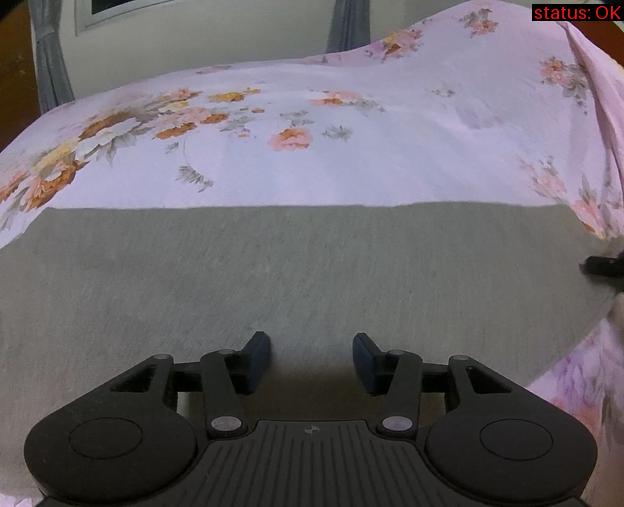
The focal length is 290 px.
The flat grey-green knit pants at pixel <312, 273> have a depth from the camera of 19.1 cm.
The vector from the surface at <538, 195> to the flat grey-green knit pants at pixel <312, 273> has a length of 36.7 cm.
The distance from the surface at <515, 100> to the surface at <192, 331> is 62.7 cm.
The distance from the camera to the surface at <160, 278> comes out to 17.5 cm.
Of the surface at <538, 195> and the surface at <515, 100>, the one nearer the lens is the surface at <538, 195>.
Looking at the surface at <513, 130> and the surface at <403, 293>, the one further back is the surface at <513, 130>.
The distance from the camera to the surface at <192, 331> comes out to 15.6 cm.
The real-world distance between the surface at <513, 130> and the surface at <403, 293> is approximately 46.3 cm.
